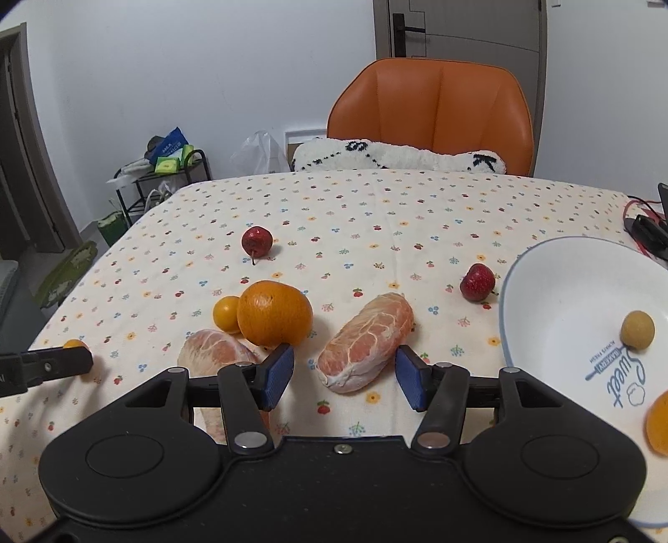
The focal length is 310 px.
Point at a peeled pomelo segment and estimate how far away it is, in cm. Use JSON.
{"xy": [351, 361], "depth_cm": 14.6}
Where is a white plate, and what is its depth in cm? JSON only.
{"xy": [569, 293], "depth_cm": 17.4}
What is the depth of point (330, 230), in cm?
28.3
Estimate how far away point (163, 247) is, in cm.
28.6
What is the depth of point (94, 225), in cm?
199.3
